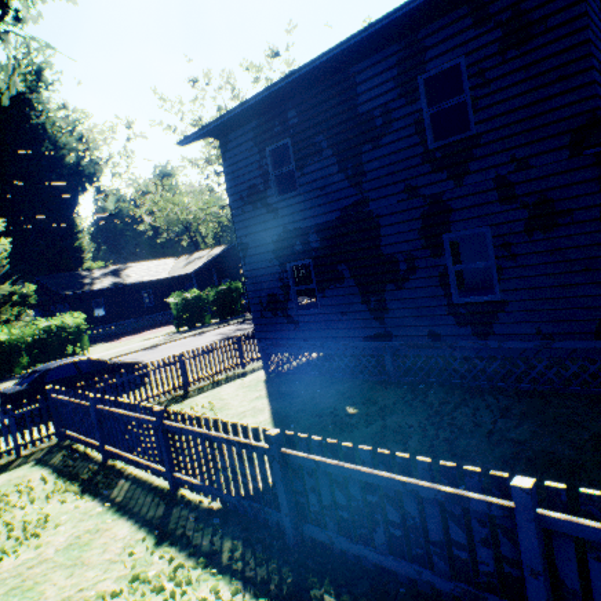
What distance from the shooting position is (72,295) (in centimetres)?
3844

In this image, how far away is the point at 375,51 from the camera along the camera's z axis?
1023cm

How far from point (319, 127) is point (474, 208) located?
15.6 feet

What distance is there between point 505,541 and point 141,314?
43012 mm

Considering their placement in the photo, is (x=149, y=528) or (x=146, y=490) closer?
(x=149, y=528)

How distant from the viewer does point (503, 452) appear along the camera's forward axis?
7121 mm

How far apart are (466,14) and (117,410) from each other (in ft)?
34.7

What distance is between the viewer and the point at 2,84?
481 inches

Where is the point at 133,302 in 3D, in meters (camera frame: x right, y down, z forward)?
(-16.46, 0.17, 42.55)

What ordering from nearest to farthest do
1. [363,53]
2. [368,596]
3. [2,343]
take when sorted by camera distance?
[368,596], [363,53], [2,343]

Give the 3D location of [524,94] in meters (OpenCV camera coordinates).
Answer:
(4.25, -3.93, 8.52)

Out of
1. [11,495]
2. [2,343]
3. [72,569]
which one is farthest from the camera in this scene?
[2,343]

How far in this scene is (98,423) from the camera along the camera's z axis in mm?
9480

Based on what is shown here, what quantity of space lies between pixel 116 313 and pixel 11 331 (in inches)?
639

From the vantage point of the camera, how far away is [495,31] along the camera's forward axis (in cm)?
863

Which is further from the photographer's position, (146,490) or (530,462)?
(146,490)

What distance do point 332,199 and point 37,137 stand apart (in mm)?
48461

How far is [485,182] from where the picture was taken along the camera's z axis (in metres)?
9.27

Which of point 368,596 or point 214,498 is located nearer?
point 368,596

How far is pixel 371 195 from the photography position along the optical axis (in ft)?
36.4

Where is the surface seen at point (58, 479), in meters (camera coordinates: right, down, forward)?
(-5.06, 3.71, 9.05)

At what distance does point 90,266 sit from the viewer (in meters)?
57.8

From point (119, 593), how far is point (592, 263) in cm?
914
